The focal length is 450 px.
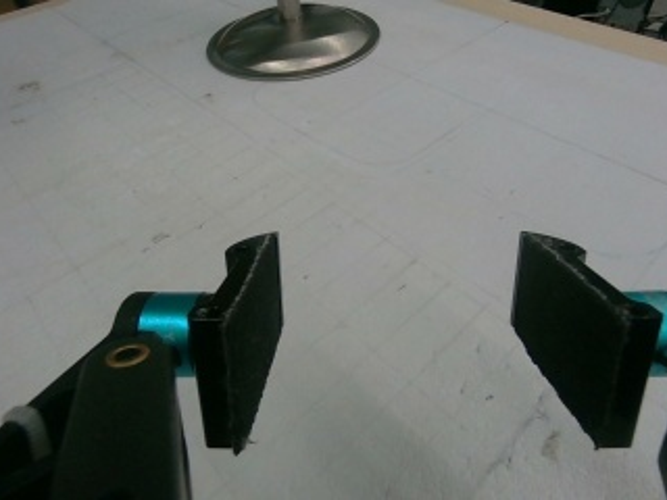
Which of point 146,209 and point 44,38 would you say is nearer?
point 146,209

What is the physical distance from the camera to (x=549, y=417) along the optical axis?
0.156 metres

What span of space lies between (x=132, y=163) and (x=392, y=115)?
0.554ft

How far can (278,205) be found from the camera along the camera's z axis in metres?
0.247

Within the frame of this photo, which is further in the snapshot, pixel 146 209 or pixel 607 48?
pixel 607 48

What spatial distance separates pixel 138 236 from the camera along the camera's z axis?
241mm

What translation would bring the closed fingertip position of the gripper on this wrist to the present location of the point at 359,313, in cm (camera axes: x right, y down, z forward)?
(-0.2, 2.1, 8.2)

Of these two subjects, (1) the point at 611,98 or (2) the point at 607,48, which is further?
(2) the point at 607,48

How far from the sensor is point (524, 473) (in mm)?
145

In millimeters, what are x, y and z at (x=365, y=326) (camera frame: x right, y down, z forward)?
(14, 32, 190)

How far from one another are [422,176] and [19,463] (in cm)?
22.3

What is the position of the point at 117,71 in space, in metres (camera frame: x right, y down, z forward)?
(-0.177, -0.147, 0.379)

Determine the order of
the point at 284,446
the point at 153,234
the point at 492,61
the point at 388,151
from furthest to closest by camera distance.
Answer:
the point at 492,61 > the point at 388,151 > the point at 153,234 > the point at 284,446

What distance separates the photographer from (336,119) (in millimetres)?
300

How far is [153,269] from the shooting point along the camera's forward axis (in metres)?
0.224

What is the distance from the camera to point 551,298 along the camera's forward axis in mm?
88

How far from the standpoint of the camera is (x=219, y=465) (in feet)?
0.517

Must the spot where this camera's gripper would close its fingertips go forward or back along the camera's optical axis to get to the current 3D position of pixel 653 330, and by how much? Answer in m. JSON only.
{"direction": "back", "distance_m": 0.045}

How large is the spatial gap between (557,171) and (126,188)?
0.247m

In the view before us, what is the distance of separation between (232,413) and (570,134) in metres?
0.268

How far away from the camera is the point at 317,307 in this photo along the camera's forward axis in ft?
0.653

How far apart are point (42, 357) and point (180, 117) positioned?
0.613 ft

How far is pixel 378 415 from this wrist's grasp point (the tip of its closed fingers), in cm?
7.4

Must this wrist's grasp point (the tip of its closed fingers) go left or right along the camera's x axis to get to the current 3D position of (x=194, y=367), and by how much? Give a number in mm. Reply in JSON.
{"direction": "left", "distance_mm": 35}

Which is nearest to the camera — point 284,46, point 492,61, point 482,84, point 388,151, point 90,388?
point 90,388

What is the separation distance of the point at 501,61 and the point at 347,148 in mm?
156

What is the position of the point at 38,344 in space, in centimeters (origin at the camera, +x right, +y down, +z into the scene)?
(-12.7, 4.1, 20.0)
